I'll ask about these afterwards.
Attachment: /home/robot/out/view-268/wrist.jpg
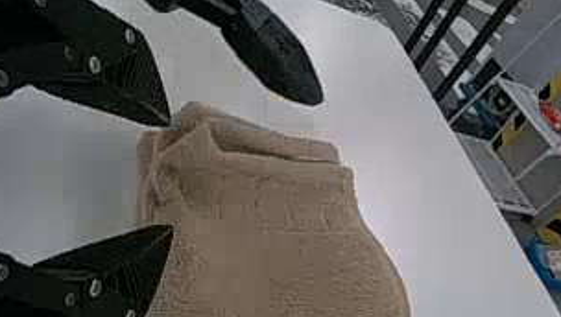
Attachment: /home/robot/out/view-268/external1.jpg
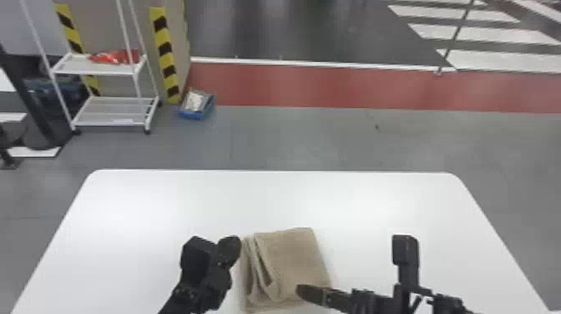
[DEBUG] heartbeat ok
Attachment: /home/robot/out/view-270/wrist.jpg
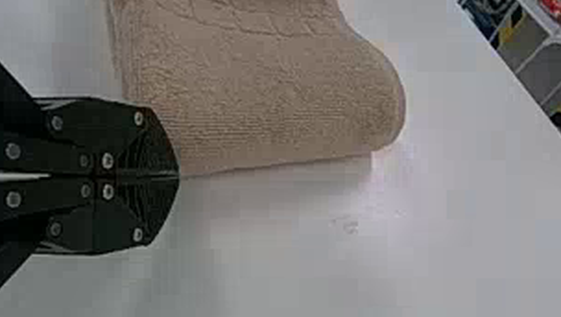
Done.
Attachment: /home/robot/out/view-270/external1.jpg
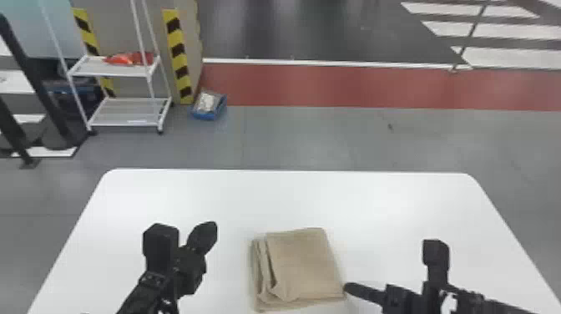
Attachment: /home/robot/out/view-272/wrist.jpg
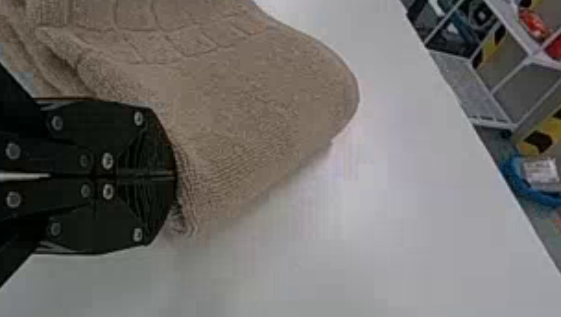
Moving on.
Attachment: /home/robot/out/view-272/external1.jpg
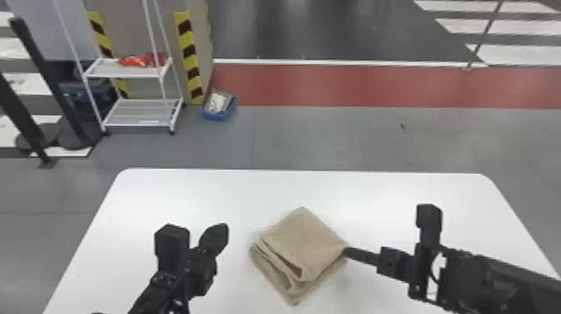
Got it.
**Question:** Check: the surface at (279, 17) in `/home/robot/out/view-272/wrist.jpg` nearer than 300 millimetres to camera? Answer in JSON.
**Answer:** {"value": false}

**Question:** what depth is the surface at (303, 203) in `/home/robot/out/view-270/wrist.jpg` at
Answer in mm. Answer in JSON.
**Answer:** {"value_mm": 247}

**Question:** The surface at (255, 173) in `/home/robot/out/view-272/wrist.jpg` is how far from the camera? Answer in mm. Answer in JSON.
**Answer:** {"value_mm": 262}

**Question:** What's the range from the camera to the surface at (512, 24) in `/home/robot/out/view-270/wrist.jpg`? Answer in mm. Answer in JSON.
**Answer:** {"value_mm": 2196}

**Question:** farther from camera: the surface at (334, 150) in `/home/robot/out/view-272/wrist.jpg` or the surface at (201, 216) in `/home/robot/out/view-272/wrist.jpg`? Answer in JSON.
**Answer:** {"value": "surface at (334, 150) in `/home/robot/out/view-272/wrist.jpg`"}

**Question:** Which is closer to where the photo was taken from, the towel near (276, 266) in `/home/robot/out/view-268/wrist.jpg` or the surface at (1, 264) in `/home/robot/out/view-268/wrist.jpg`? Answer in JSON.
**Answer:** {"value": "surface at (1, 264) in `/home/robot/out/view-268/wrist.jpg`"}

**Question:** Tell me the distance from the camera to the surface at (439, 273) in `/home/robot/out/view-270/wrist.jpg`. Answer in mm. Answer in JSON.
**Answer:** {"value_mm": 243}

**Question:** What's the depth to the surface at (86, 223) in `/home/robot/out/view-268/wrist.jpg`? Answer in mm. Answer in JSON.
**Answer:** {"value_mm": 290}

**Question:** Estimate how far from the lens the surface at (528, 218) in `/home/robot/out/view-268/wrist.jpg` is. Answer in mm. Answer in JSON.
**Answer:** {"value_mm": 2085}

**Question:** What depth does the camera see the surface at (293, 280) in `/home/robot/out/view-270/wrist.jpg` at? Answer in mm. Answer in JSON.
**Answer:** {"value_mm": 214}

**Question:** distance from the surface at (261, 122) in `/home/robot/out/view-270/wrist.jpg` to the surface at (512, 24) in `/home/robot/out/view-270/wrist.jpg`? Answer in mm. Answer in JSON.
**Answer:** {"value_mm": 2470}

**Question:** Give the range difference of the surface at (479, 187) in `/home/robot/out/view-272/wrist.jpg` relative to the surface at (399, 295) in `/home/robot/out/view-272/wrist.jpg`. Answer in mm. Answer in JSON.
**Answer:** {"value_mm": 99}

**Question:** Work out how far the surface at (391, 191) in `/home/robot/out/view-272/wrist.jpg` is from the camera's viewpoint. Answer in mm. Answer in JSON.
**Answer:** {"value_mm": 315}

